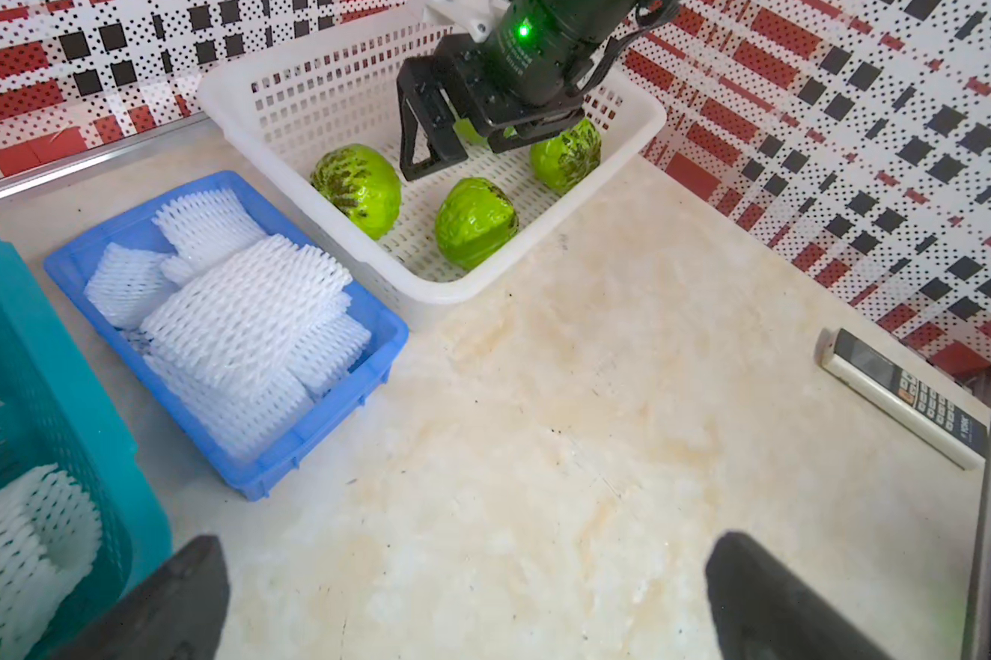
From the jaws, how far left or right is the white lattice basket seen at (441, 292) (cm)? 1.5 centimetres to the left
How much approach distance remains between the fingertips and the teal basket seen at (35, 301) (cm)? about 15.2 centimetres
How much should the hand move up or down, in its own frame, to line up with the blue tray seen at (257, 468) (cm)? 11.5 centimetres down
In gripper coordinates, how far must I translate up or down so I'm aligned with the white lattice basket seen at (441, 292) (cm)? 5.5 centimetres down
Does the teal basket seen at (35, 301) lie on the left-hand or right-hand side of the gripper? left
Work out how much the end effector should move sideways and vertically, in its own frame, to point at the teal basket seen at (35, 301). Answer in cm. 21.0 centimetres to the left / 3.3 centimetres down
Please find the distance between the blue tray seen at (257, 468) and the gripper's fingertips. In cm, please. about 20.6 centimetres
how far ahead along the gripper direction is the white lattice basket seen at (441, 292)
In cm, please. about 20.1 centimetres
